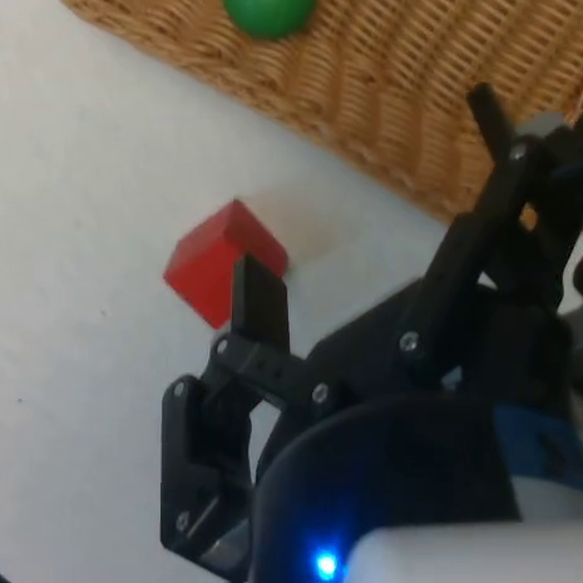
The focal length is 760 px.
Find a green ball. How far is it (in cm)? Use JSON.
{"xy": [268, 9], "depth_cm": 34.7}
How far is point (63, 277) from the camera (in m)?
0.506
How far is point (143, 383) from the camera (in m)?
0.548
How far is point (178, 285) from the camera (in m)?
0.437
